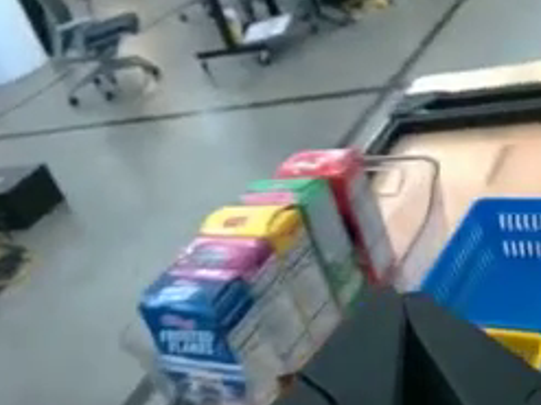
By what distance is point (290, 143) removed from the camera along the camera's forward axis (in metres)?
3.060

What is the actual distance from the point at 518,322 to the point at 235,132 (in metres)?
2.971

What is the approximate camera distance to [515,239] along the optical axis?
57.3cm

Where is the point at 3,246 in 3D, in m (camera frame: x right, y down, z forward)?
(-1.220, 0.200, 3.379)

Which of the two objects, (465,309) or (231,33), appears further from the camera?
(231,33)

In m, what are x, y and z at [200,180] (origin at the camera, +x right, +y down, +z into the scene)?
(-0.297, -0.096, 3.119)

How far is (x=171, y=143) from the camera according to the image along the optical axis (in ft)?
12.059

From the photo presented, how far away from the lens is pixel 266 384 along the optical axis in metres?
0.498

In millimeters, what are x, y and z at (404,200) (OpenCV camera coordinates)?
(143, -2, 750)

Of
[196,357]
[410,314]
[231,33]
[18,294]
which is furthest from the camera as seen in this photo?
[231,33]

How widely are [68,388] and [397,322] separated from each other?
7.505 feet

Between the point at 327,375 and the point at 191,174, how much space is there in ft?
10.455

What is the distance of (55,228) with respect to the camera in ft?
10.937

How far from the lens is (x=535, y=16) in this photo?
10.650ft

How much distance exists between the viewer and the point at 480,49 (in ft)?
10.389

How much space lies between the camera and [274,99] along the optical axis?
3626mm

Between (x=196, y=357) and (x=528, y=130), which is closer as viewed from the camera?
(x=196, y=357)

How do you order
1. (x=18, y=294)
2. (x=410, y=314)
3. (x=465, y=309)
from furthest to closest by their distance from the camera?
(x=18, y=294), (x=465, y=309), (x=410, y=314)

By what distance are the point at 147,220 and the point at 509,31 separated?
1850mm

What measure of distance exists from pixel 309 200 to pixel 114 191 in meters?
2.968

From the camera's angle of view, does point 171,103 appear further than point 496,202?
Yes

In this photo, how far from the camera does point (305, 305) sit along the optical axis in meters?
0.548

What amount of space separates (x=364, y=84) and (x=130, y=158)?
4.177 feet
